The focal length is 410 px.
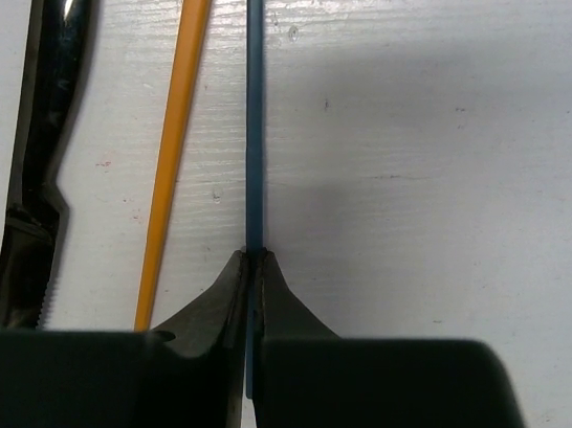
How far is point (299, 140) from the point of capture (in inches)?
5.17

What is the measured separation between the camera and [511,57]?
0.393ft

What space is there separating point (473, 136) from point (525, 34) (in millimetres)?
31

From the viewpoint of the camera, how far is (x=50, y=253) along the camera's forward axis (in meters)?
0.15

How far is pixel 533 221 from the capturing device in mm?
138

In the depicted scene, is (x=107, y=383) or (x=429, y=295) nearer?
(x=107, y=383)

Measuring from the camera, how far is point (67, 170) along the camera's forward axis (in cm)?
13.8

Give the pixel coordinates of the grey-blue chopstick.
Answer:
(256, 105)

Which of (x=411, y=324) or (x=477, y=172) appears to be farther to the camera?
(x=411, y=324)

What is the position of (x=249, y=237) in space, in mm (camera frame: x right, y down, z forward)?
(-13, 8, 144)

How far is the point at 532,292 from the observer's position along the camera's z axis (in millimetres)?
148

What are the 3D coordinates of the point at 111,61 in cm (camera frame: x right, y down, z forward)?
(-5.4, -4.7, 12.4)

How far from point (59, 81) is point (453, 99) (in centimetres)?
12.0

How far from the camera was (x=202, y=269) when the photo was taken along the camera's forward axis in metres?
0.15

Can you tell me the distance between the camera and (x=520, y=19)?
0.12 m

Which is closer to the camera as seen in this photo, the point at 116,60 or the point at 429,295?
the point at 116,60

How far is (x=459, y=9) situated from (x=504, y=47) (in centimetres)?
1.7

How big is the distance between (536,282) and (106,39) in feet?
0.54
